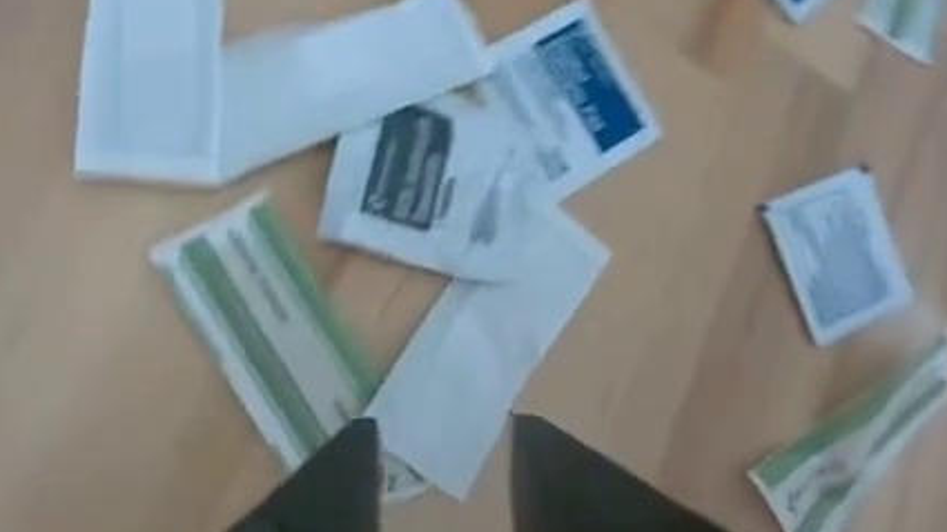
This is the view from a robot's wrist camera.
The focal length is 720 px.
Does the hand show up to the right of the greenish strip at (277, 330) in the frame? Yep
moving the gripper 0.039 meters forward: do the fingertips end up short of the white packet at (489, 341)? Yep
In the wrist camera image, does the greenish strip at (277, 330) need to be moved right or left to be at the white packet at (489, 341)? Right
